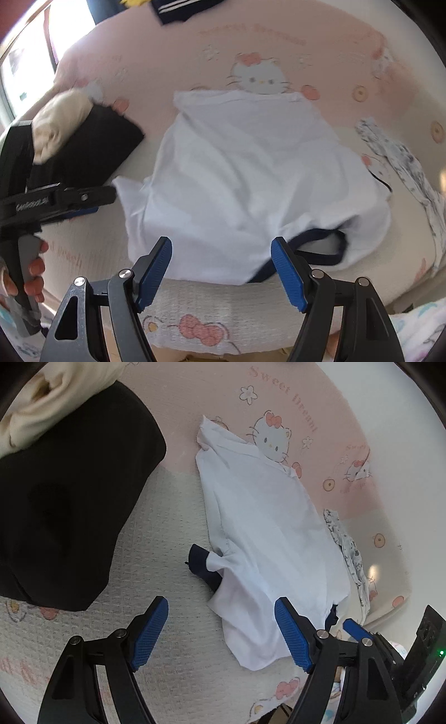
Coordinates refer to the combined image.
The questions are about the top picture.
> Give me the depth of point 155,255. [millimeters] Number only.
87
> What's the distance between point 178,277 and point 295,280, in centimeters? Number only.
13.8
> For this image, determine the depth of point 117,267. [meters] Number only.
0.194
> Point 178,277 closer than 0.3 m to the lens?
yes
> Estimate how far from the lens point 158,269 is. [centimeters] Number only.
8.4
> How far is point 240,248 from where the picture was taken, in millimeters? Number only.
173
